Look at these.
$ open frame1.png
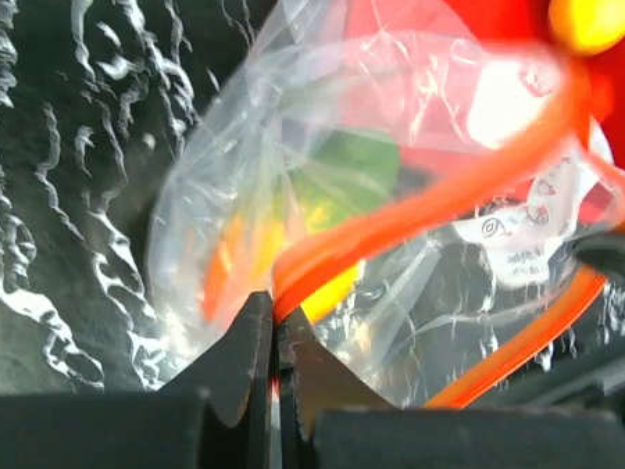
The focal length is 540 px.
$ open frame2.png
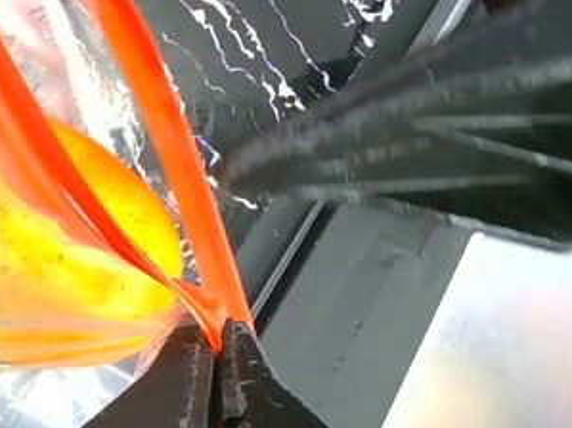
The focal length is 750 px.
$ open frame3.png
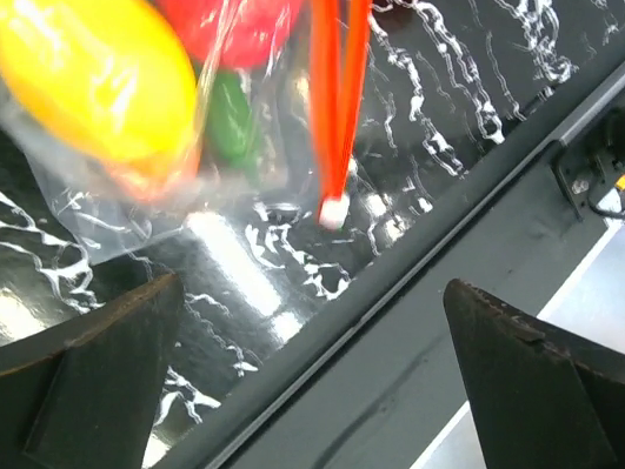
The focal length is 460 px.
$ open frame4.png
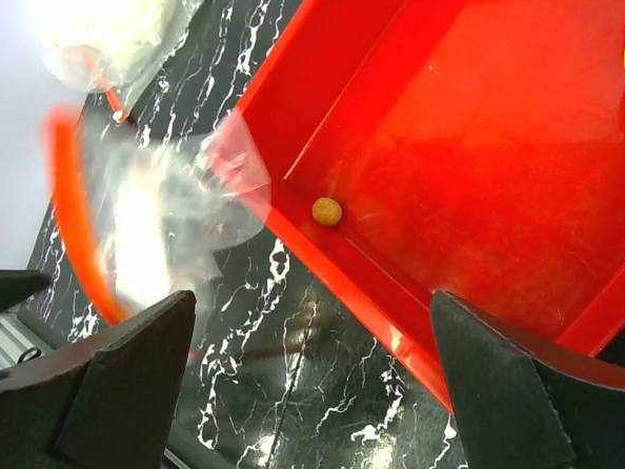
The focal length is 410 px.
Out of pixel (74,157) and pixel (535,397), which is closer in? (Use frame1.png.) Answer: Pixel (74,157).
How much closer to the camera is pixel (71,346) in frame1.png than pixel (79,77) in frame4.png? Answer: 37 centimeters.
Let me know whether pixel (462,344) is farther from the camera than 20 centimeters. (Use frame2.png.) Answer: Yes.
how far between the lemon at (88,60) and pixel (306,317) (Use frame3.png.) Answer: Around 23 centimeters.
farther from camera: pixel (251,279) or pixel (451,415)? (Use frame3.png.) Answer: Pixel (451,415).
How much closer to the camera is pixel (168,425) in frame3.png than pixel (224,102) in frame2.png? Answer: 11 centimeters.
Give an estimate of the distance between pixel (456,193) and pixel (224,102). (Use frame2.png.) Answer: Around 27 centimeters.
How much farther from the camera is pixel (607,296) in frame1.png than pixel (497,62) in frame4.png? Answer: 25 centimeters.
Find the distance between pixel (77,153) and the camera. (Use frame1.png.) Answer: Around 32 centimeters.
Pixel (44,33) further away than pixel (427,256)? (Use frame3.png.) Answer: No.
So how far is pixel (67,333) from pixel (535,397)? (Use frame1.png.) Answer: Around 41 centimeters.
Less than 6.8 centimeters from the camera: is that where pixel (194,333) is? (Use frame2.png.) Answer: No.
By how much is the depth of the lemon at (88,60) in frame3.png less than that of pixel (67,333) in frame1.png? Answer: 14 centimeters.
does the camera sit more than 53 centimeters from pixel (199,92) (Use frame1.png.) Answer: No.
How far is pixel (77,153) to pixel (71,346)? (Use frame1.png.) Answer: Around 12 centimeters.
